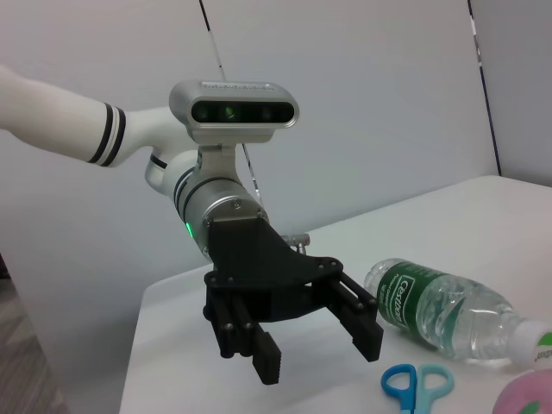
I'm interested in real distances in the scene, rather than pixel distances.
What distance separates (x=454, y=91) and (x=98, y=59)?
54.8 cm

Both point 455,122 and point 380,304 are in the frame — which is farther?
point 455,122

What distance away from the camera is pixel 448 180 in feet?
2.900

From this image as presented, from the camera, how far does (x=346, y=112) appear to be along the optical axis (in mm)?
828

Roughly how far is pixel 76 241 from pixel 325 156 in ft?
1.333

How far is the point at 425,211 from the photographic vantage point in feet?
2.576

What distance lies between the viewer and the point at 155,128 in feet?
1.657

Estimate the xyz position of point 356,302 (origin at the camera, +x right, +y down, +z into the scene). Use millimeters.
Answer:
(48, 60, 334)

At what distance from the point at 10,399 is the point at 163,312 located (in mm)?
1769

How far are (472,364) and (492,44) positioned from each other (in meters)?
0.567

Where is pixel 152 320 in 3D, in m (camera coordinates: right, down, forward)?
(-0.164, 0.142, 0.666)

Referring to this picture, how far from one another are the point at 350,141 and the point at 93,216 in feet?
1.363

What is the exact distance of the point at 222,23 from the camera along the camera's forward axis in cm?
76.6

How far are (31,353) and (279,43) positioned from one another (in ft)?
7.475

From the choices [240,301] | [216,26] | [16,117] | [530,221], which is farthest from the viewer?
[216,26]

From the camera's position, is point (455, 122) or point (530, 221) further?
point (455, 122)

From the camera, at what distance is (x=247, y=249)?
0.354 metres

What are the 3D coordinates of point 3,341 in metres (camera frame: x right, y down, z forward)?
(-1.447, 0.697, 2.746)

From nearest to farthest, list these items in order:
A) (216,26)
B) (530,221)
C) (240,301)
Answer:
1. (240,301)
2. (530,221)
3. (216,26)

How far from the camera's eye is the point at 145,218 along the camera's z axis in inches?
31.87

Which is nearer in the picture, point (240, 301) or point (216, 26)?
point (240, 301)

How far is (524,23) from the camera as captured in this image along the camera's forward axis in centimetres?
71.3

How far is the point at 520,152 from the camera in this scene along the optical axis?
2.693ft
